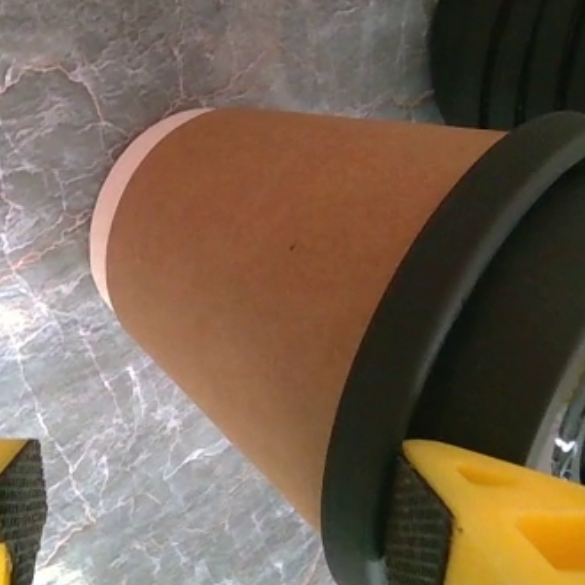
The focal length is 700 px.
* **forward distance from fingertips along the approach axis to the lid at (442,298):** 0.6 cm.
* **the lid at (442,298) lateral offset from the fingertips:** 2.9 cm to the right.
